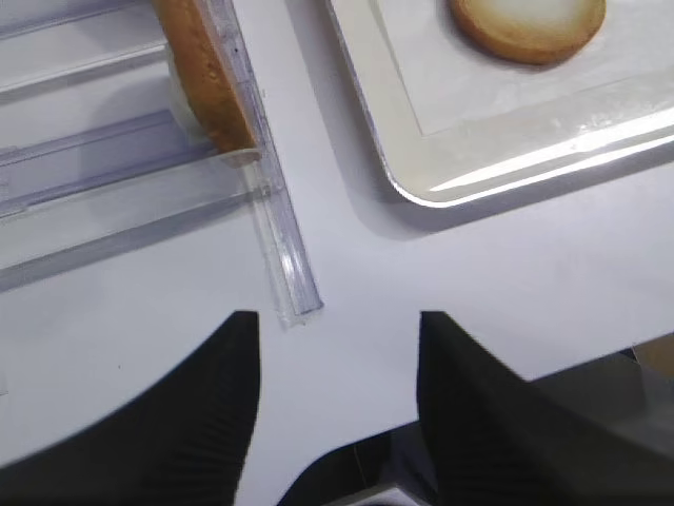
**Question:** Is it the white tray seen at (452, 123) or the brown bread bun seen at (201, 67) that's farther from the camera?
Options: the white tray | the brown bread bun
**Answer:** the white tray

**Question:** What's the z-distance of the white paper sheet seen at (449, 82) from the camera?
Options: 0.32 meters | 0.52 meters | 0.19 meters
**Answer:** 0.32 meters

